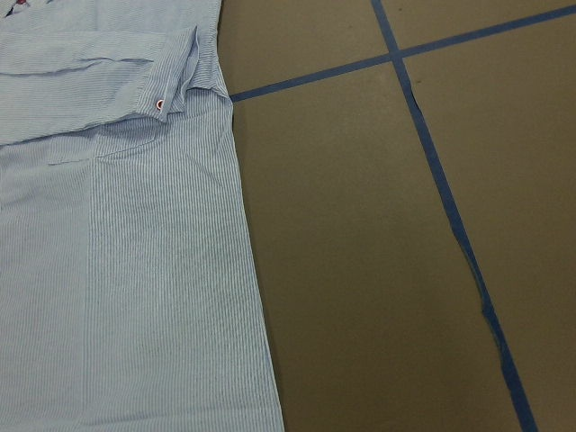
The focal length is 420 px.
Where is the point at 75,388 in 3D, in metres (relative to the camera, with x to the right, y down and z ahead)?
(-0.174, 0.142, 0.338)

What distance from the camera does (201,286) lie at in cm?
35.3

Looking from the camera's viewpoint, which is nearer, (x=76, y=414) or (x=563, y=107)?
(x=76, y=414)

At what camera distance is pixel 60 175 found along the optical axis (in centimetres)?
41.8

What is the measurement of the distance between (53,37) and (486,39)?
1.596 feet

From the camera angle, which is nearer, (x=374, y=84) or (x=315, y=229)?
(x=315, y=229)

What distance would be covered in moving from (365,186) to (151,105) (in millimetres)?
228

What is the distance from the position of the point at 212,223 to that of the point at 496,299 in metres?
0.24

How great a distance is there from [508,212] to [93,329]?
14.10 inches

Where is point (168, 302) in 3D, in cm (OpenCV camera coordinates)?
(-10.2, 7.4, 35.2)

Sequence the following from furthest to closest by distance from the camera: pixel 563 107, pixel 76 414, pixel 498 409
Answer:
pixel 563 107
pixel 76 414
pixel 498 409

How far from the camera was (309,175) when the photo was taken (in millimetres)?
378

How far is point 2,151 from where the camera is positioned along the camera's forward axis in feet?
1.45

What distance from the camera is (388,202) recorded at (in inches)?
14.01

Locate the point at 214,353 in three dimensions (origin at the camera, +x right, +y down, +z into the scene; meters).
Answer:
(-0.059, 0.110, 0.331)

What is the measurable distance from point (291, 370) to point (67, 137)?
1.086 feet

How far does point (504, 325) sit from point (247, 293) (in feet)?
0.65

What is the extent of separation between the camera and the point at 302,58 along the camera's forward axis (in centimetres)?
43.0

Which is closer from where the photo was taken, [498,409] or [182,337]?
[498,409]

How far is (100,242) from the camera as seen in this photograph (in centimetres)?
38.5

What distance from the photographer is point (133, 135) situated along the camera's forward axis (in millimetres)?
426

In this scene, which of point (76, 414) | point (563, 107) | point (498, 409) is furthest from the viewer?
point (563, 107)

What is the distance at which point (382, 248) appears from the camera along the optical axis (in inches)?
13.44
